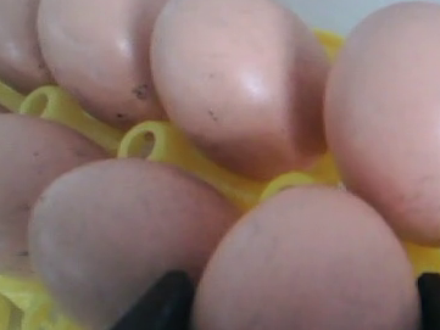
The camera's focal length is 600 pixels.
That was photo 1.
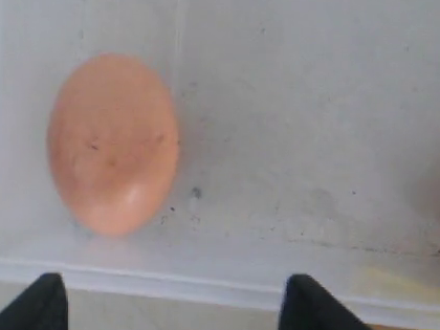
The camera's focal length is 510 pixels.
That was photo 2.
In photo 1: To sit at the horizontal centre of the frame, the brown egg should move left.
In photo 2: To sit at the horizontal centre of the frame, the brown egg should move right.
